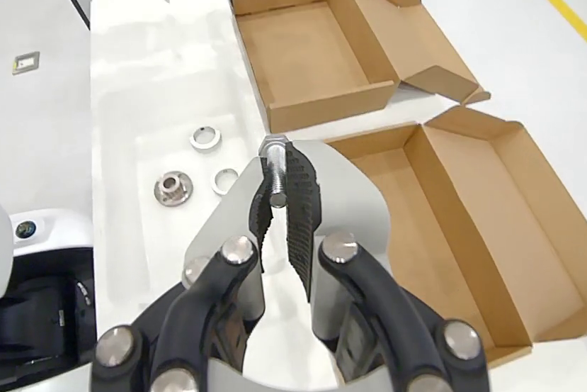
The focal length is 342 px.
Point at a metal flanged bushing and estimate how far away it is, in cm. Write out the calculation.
Location: (171, 188)
Opposite edges: (158, 200), (188, 177)
Span in pixels = sqrt((188 - 158)^2 + (200 - 177)^2) = 38 px
Actual span: about 5.4 cm
Depth = focal length * actual span / span in pixels = 342 * 5.4 / 38 = 48.6 cm
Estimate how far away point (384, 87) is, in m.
0.542
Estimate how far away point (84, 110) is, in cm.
143.5
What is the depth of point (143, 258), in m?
0.470
